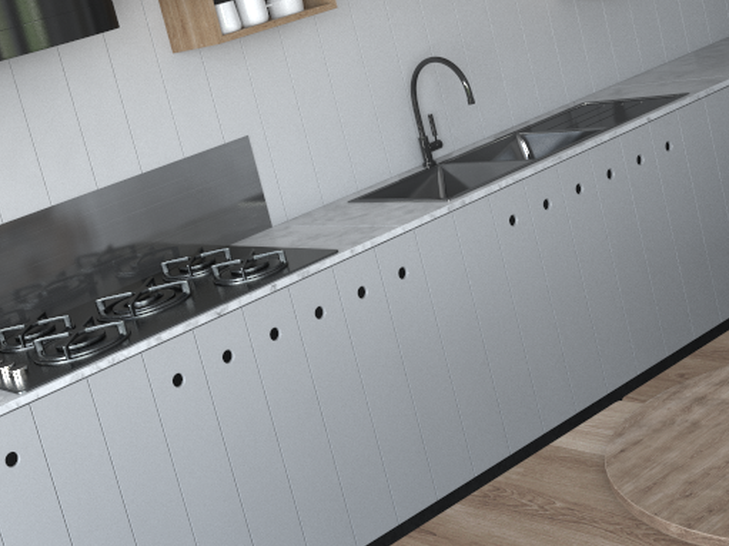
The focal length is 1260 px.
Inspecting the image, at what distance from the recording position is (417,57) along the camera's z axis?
4.28m

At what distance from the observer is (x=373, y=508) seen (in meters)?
3.46

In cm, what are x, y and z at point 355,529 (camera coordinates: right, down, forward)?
(-2, 68, 342)

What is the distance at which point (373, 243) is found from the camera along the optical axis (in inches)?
135

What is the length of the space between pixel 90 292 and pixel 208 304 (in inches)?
20.6

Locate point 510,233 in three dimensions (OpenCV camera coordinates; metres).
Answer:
(0.42, -0.12, 3.77)

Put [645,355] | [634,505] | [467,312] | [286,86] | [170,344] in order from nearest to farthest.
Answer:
[634,505], [170,344], [467,312], [286,86], [645,355]

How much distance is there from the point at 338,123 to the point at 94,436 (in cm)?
155

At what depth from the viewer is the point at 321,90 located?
4.02 metres

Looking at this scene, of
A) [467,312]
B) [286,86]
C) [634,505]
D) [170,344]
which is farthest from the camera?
[286,86]

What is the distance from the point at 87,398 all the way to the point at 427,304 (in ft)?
3.53

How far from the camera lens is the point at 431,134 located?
171 inches

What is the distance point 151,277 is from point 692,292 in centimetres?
190

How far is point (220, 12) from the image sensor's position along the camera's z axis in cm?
349

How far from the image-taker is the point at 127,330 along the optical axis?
121 inches

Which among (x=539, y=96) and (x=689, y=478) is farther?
(x=539, y=96)

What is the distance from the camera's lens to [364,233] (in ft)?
11.6

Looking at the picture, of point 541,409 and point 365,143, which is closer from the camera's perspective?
point 541,409

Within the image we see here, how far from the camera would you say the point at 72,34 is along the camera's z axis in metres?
2.98

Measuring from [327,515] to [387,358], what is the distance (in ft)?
1.47

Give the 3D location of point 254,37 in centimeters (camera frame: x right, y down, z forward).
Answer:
(-34, -73, 384)

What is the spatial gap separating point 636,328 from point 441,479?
933 millimetres

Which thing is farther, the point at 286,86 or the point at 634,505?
the point at 286,86
